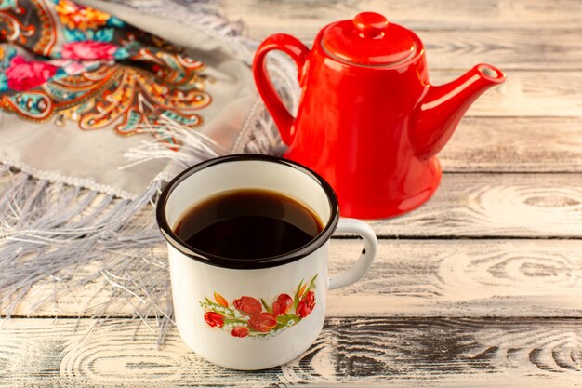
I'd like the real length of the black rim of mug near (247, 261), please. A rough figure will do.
10 cm
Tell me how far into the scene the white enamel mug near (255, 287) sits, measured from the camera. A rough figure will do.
62 cm
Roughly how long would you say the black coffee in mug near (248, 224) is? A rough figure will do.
9 cm
